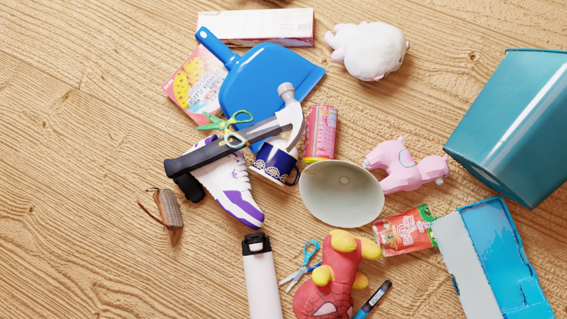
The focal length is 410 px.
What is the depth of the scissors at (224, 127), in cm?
82.8
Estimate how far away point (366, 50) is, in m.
0.811
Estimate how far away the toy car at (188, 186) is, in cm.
92.0
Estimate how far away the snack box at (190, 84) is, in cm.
93.9
